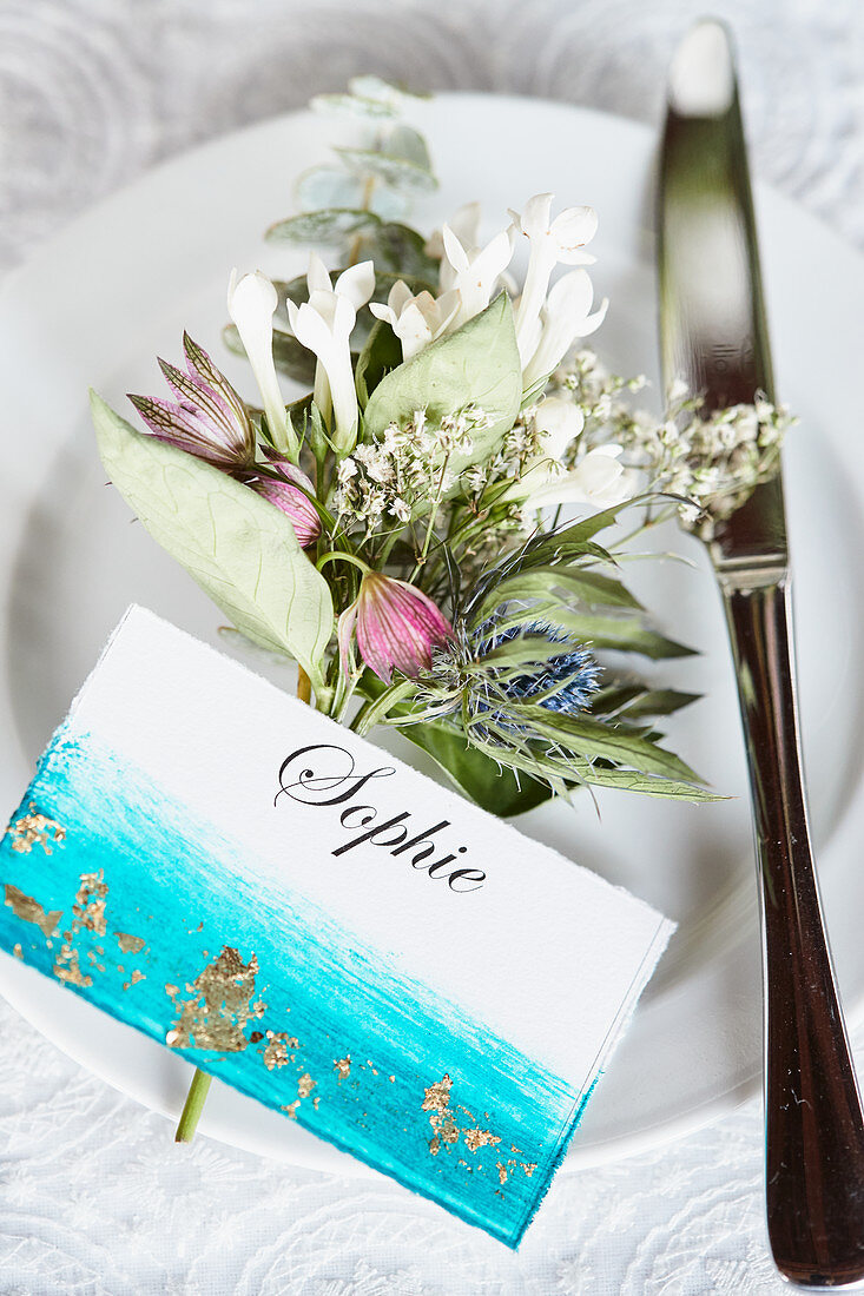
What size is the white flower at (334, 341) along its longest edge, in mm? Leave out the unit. 31
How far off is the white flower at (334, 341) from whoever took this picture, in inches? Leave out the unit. 7.6
